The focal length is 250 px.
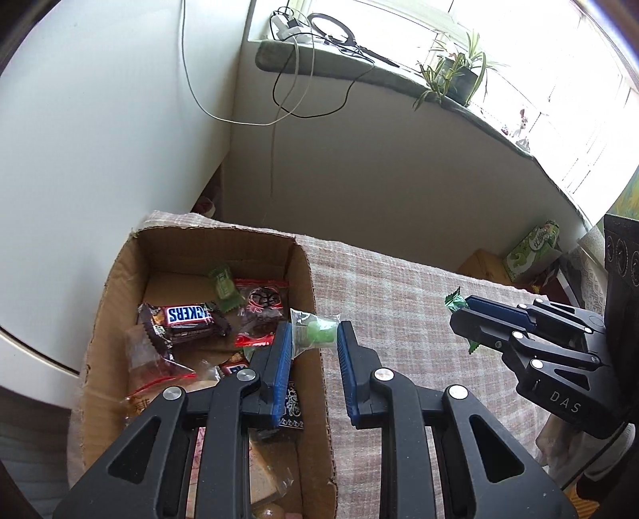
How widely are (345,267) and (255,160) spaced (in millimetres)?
468

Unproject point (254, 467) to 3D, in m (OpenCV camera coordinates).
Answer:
(-0.040, 0.133, 0.117)

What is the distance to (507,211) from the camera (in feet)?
2.19

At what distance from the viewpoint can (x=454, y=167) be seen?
0.58m

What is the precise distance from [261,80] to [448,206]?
646 millimetres

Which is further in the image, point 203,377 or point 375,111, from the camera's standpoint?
point 375,111

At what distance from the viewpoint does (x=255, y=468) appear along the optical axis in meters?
0.12

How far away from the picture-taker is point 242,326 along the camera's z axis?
184mm

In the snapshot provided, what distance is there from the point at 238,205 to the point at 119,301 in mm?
622

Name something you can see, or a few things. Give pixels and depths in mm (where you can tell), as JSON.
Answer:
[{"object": "open cardboard box", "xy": [300, 283], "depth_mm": 216}, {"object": "potted plant", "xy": [455, 78]}, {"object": "green tissue pack", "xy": [531, 250]}, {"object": "clear-wrapped green candy", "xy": [316, 332]}]

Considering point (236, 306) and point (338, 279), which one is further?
point (338, 279)

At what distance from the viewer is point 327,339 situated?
0.13 metres

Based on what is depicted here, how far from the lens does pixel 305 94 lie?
0.47 metres

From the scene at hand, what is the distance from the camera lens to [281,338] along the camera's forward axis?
103mm

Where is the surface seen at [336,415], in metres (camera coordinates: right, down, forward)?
(0.020, 0.137, 0.194)

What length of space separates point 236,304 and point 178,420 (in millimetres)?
167

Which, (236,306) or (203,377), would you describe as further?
(236,306)

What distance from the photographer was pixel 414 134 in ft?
1.71
